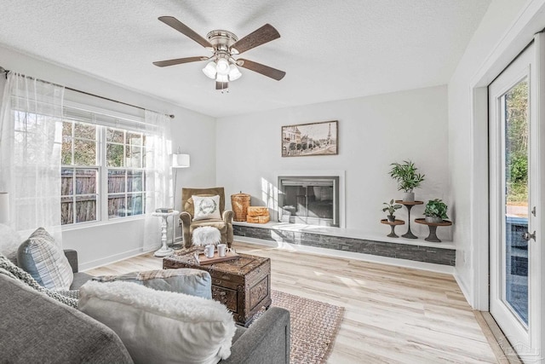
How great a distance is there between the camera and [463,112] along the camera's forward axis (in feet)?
8.59

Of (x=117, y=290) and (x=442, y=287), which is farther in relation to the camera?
(x=442, y=287)

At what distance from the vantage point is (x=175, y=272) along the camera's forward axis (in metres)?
1.05

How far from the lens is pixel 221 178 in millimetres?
5383

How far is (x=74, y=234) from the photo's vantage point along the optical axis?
313 centimetres

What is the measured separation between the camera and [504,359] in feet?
5.46

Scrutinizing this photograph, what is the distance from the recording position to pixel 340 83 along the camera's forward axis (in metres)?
3.46

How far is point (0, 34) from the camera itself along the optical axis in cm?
230

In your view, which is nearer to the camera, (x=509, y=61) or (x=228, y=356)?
(x=228, y=356)

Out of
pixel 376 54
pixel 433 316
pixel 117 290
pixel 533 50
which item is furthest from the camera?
pixel 376 54

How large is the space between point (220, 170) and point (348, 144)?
8.91 feet

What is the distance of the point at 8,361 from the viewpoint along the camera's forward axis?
54 cm

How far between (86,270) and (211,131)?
3.24 metres

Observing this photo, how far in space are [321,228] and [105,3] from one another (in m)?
3.68

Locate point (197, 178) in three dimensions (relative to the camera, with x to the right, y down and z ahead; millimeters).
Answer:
(-1486, -68, 4988)

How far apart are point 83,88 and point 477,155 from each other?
4431 millimetres

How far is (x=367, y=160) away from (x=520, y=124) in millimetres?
2260

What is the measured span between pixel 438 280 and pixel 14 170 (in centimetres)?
475

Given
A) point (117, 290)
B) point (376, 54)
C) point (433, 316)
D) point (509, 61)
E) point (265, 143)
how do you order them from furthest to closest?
point (265, 143)
point (376, 54)
point (433, 316)
point (509, 61)
point (117, 290)

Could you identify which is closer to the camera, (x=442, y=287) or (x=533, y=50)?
(x=533, y=50)

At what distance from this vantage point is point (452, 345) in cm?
181

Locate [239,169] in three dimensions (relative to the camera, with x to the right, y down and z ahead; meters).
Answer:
(-0.68, -0.26, 5.18)

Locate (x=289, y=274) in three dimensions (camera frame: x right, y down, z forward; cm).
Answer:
(21, 115, 312)
